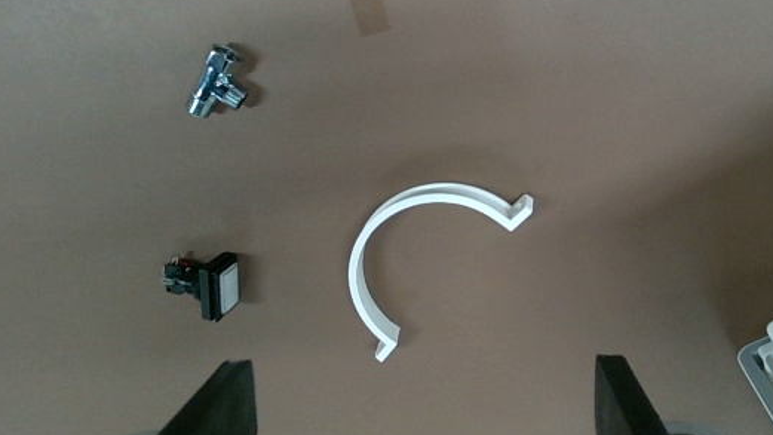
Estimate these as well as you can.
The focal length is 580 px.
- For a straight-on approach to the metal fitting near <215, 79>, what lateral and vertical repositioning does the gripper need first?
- Aligning the claw with the metal fitting near <215, 79> in the gripper's frame takes 18 cm to the left and 9 cm up.
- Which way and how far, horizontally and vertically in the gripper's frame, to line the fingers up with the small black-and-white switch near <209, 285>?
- The alignment correction needed for the small black-and-white switch near <209, 285> in the tool frame is 20 cm to the left and 8 cm down.
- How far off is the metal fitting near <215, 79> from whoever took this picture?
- The metal fitting near <215, 79> is at a depth of 44 cm.
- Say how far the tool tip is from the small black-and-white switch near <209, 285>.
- Distance from the claw tips to the small black-and-white switch near <209, 285> is estimated at 37 cm.
